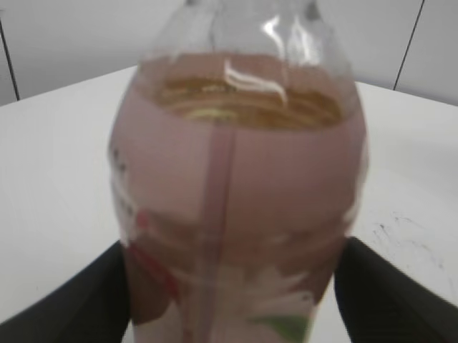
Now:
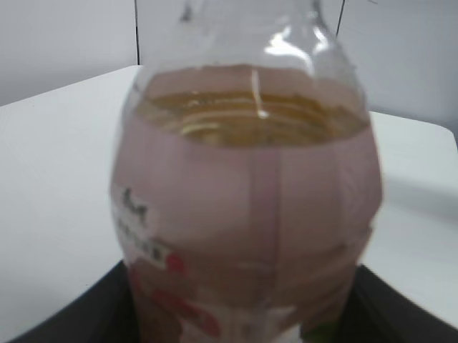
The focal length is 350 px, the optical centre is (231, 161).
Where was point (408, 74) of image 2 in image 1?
out of view
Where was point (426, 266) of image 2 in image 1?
out of view
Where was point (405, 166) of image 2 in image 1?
out of view
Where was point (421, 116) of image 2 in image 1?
out of view
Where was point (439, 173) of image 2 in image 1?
out of view
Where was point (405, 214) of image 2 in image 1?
out of view
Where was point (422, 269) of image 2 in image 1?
out of view
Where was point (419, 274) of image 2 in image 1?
out of view
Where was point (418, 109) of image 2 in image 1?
out of view
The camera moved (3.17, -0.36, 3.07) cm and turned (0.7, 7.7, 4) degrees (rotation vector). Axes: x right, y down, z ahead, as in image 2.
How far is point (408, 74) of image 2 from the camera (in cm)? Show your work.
In image 1: out of view, so can't triangulate
Depth by eye ≈ 45.4 cm
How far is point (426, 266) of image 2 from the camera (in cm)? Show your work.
In image 1: out of view, so can't triangulate
Depth by eye ≈ 23.8 cm
